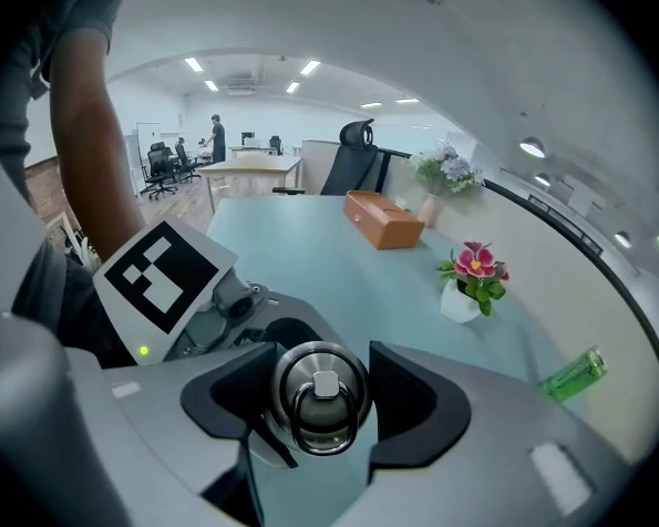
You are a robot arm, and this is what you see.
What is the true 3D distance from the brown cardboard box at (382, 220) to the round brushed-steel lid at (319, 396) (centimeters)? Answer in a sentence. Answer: The distance separating the brown cardboard box at (382, 220) and the round brushed-steel lid at (319, 396) is roughly 40.3 centimeters.
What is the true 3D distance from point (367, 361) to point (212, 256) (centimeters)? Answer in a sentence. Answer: The distance separating point (367, 361) and point (212, 256) is roughly 22.3 centimeters.
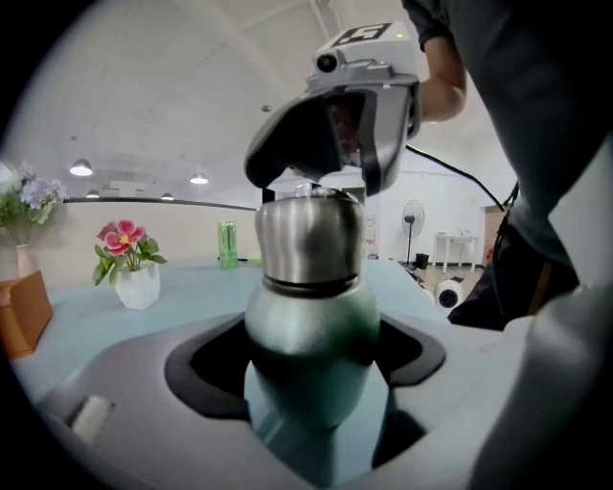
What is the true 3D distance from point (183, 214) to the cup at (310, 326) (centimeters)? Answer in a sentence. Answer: The distance separating point (183, 214) and the cup at (310, 326) is roughly 72.8 centimeters.
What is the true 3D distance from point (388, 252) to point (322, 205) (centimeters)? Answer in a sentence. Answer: The distance separating point (388, 252) and point (322, 205) is roughly 351.9 centimeters.
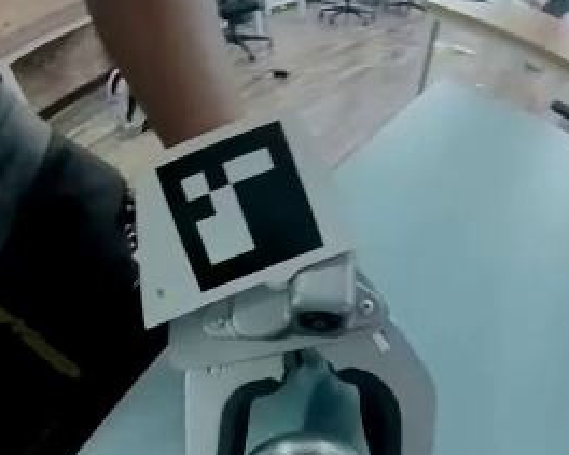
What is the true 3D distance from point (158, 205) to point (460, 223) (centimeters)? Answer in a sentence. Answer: The distance separating point (158, 205) and point (460, 223) is roughly 31.7 centimeters.
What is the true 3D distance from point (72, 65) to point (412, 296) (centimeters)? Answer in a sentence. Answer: The distance separating point (72, 65) and point (412, 296) is roughly 346.9 centimeters.
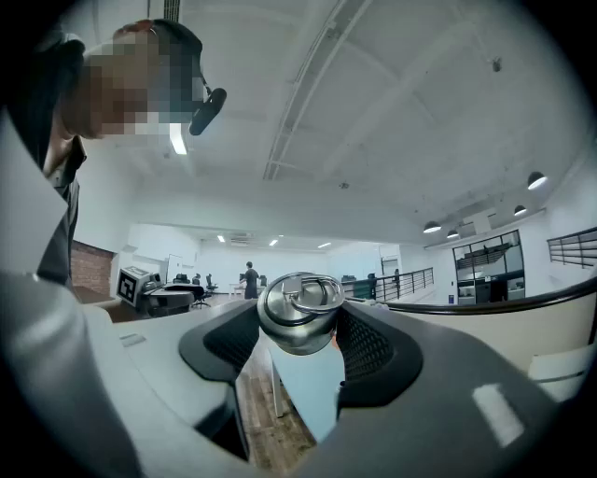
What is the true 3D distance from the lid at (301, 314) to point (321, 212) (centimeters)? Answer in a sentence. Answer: The distance separating the lid at (301, 314) and point (321, 212) is roughly 333.2 centimeters.
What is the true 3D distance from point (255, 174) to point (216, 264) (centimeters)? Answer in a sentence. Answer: The distance separating point (255, 174) and point (216, 264) is roughly 390.8 centimeters.
